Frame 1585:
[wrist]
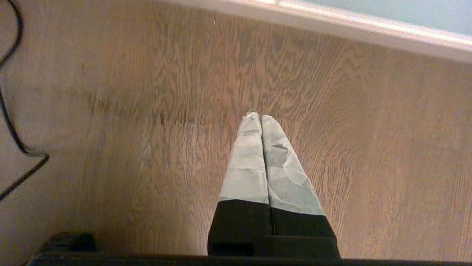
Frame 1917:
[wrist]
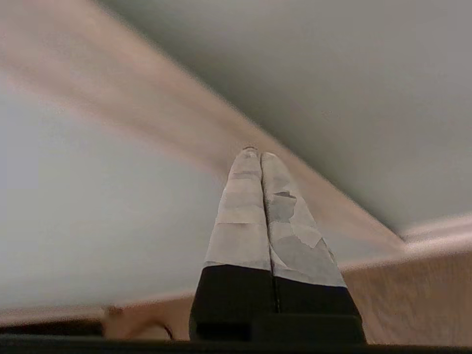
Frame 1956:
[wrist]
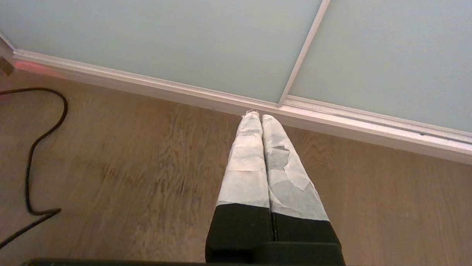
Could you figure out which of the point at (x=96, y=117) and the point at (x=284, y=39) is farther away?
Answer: The point at (x=96, y=117).
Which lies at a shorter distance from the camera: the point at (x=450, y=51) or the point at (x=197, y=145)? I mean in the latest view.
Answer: The point at (x=450, y=51).
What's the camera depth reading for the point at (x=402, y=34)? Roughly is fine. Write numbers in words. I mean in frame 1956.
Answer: Nineteen inches.
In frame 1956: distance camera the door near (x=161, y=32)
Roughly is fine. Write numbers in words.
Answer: Twenty-four inches.
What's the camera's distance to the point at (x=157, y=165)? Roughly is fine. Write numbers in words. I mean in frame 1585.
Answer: Twenty-three inches.
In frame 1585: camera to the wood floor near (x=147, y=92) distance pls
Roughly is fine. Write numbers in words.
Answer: Twenty-three inches.
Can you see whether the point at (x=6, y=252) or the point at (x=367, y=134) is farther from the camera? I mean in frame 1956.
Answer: The point at (x=367, y=134).
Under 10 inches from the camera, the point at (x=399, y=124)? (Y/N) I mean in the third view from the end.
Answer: N.
